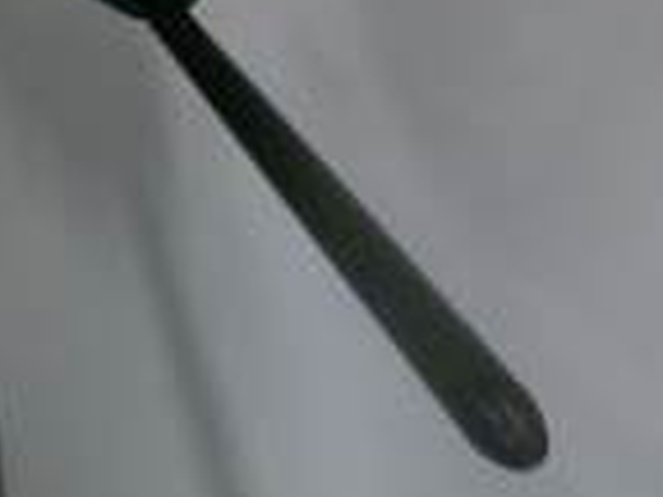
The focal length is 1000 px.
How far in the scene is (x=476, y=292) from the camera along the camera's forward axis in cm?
18.9

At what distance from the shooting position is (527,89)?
215 millimetres

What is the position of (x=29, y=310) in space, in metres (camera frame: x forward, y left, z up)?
(0.198, 0.059, -0.013)

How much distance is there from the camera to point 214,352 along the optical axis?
18.8 cm

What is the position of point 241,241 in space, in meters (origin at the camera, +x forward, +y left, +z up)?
(0.202, 0.018, 0.001)

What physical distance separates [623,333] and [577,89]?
0.059 metres

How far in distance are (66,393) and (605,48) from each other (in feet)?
0.438

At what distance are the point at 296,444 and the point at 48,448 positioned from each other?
1.78 inches

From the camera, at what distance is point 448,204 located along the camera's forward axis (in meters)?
0.201

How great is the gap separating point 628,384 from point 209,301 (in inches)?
3.15

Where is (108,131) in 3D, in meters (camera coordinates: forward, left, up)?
(0.221, 0.048, 0.025)

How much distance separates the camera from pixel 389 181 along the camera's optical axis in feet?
0.676

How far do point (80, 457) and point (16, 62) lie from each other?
100mm

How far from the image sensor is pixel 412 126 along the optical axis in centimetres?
21.3

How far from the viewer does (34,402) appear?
0.186 m

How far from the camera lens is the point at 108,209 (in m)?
0.209

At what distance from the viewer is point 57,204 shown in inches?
8.31

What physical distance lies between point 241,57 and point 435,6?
0.045 meters
